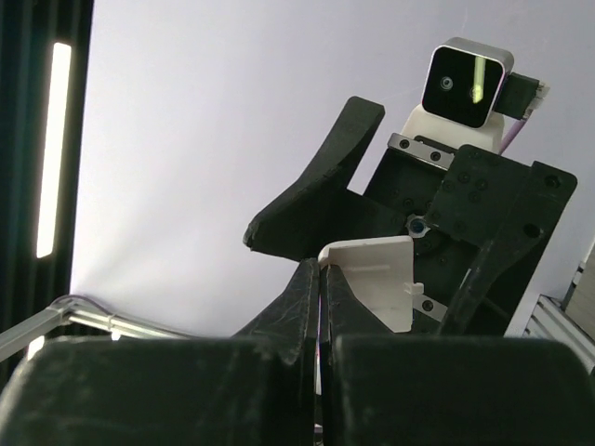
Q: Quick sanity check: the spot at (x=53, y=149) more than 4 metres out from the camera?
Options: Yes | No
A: No
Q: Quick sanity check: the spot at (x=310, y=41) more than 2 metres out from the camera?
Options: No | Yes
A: No
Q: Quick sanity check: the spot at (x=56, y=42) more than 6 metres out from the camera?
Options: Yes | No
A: No
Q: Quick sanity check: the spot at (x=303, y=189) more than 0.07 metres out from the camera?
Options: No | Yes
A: Yes
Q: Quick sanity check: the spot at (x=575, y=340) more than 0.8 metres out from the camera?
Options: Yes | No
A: No
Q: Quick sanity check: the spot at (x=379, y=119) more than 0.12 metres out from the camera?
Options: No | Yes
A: Yes
